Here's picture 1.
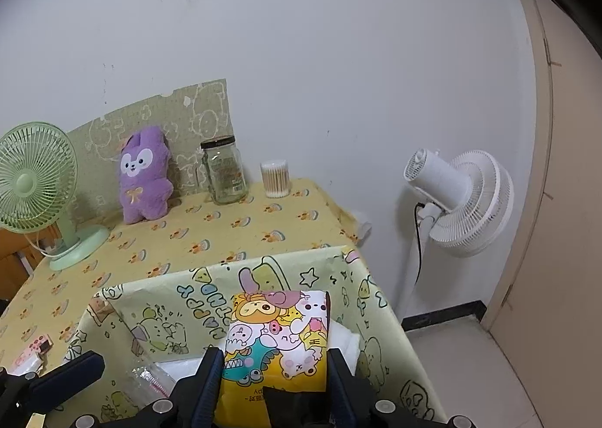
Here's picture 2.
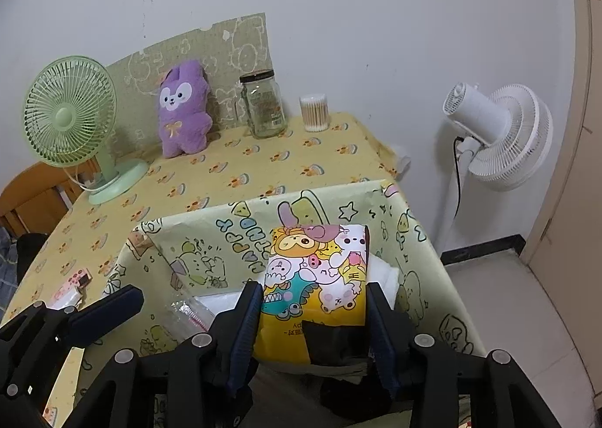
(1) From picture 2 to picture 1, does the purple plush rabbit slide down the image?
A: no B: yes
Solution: B: yes
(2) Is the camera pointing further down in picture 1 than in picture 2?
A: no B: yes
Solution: A: no
